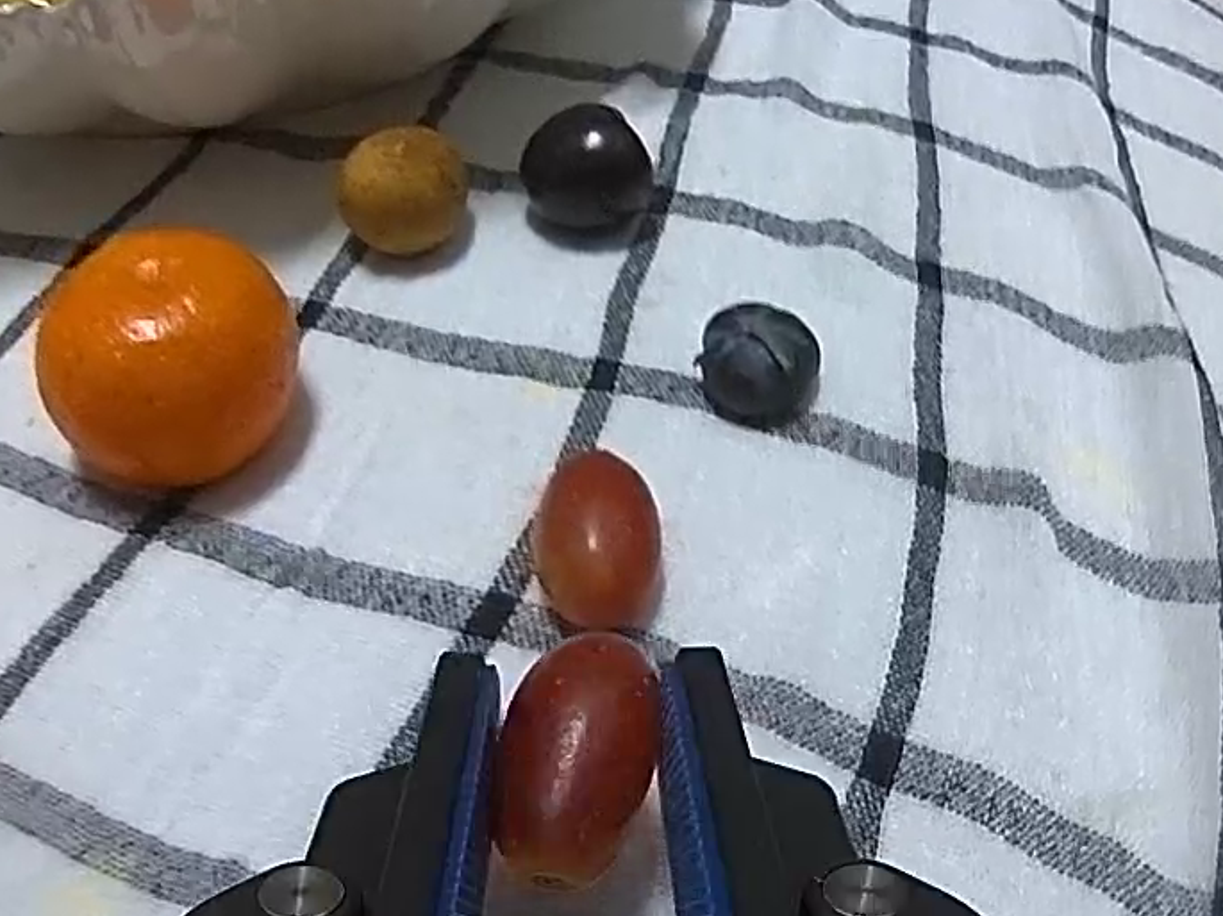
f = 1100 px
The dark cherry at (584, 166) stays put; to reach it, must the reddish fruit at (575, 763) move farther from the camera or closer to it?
Farther
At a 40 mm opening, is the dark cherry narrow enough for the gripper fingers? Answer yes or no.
Yes
